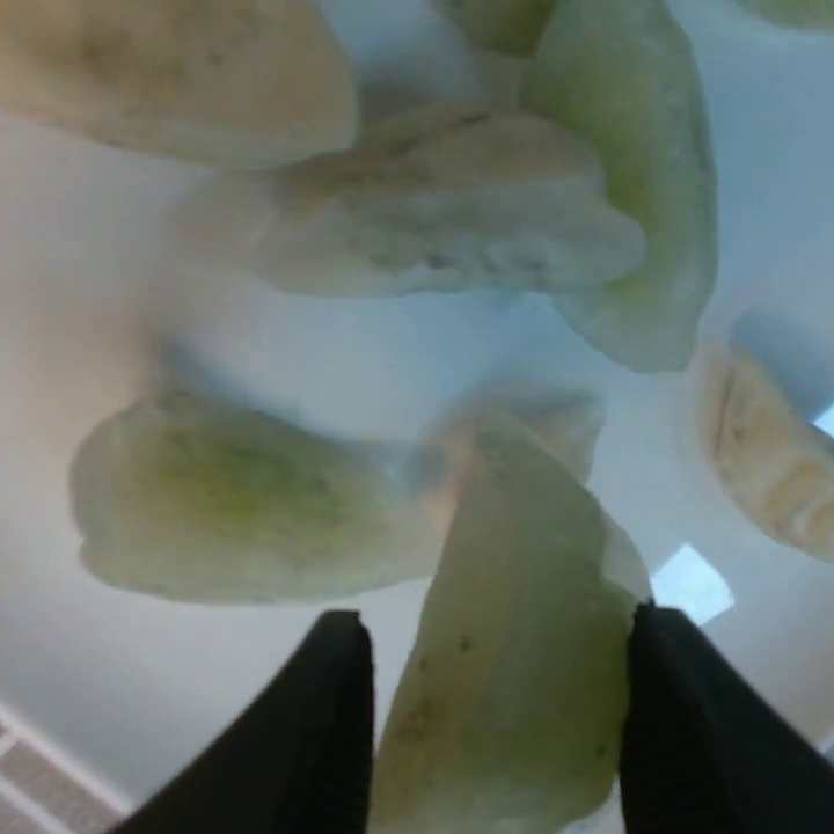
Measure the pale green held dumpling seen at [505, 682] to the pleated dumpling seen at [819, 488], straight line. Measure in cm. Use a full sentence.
Between the pale green held dumpling seen at [505, 682] and the pleated dumpling seen at [819, 488], the distance is 7.8 cm.
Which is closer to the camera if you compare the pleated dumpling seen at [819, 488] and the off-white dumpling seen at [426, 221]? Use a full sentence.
Between the pleated dumpling seen at [819, 488] and the off-white dumpling seen at [426, 221], the one closer to the camera is the off-white dumpling.
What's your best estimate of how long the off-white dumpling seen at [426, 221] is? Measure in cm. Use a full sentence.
The longest measurement of the off-white dumpling seen at [426, 221] is around 6.3 cm.
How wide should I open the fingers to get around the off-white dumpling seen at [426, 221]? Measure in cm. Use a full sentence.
The breadth of the off-white dumpling seen at [426, 221] is about 2.7 cm.
